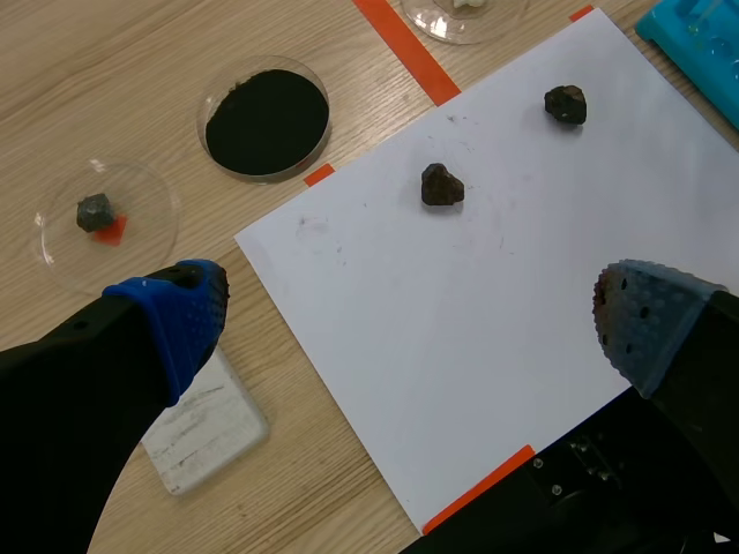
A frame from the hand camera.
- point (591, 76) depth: 30.5 centimeters
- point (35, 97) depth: 32.0 centimeters
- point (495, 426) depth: 25.8 centimeters
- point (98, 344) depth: 7.2 centimeters
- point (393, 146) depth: 30.0 centimeters
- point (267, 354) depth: 27.3 centimeters
